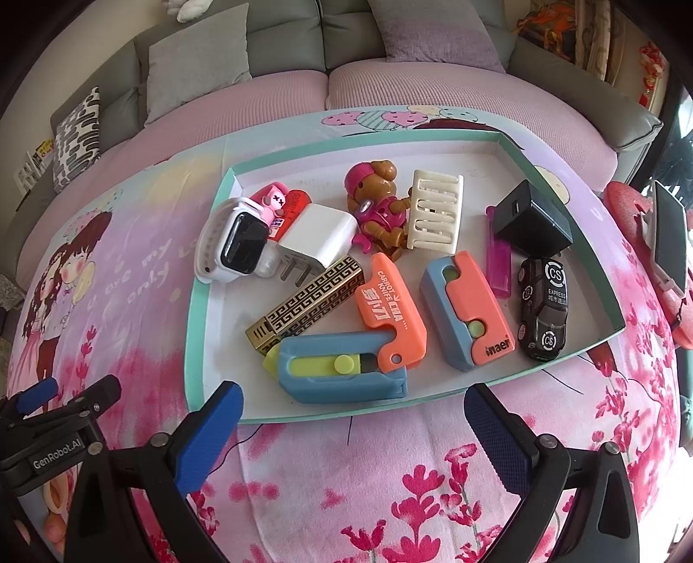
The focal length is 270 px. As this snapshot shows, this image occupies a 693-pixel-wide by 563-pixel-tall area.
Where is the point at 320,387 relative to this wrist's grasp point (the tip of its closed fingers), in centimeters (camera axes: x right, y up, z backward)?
(-1.7, -0.6, -0.4)

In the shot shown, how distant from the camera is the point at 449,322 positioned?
14.1 cm

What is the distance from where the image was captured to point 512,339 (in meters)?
0.133

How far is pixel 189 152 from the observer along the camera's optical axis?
0.327 m

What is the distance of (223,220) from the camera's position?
6.07 inches

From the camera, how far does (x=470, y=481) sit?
0.116 metres

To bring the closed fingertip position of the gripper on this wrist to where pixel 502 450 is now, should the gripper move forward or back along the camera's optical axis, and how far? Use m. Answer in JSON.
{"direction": "back", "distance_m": 0.059}

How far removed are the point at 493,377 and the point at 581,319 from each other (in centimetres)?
9.3

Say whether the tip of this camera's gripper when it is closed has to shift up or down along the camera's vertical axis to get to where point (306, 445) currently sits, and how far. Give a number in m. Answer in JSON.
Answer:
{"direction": "down", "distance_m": 0.043}

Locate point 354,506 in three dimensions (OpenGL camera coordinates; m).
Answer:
(0.001, -0.109, -0.116)

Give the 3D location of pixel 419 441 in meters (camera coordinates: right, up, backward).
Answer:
(0.037, -0.075, -0.131)

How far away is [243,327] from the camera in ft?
0.568

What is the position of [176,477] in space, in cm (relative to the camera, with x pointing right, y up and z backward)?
(-5.0, -4.9, -5.2)

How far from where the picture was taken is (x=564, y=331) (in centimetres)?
12.9

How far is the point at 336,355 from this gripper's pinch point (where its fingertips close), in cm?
1.9

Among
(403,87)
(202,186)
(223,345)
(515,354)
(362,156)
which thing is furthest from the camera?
(403,87)

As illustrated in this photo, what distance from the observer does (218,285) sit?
18.7cm

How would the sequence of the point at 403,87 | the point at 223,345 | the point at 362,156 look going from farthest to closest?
1. the point at 403,87
2. the point at 362,156
3. the point at 223,345

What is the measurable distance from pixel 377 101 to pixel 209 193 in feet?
1.148

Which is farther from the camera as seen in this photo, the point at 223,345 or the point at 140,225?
the point at 140,225

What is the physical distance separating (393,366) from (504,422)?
67mm

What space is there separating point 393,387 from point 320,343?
4.6 cm

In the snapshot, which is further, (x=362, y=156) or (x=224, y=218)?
(x=362, y=156)

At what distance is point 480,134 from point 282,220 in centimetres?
22.3

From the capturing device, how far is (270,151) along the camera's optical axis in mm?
277

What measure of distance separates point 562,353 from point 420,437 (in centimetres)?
11.3

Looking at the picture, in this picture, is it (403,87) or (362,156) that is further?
(403,87)
